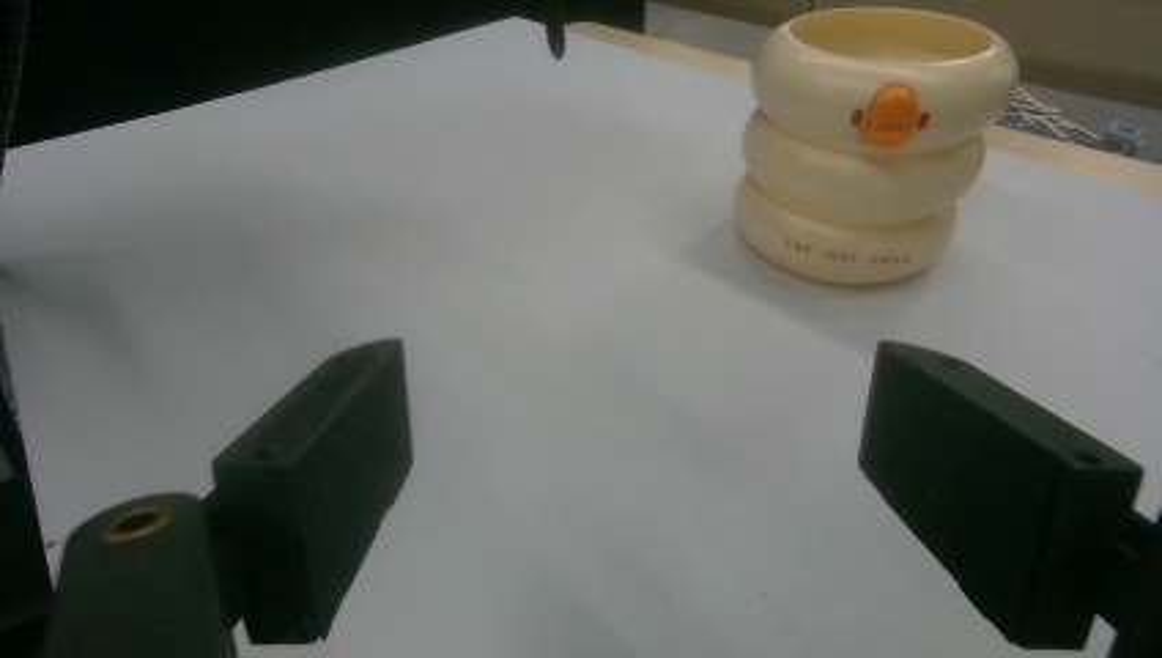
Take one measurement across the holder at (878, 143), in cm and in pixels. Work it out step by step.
True size: about 9.7 cm
Edge pixels: (747, 129), (983, 161)
Apparent size = sqrt((983 - 747)^2 + (161 - 129)^2) = 238 px
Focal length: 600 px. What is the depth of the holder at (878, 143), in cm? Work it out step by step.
Depth = focal length * true size / apparent size = 600 * 9.7 / 238 = 24.5 cm
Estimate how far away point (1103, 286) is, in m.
0.272
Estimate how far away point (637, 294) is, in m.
0.283
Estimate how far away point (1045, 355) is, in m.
0.240
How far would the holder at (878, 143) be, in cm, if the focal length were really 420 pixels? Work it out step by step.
Depth = focal length * true size / apparent size = 420 * 9.7 / 238 = 17.1 cm
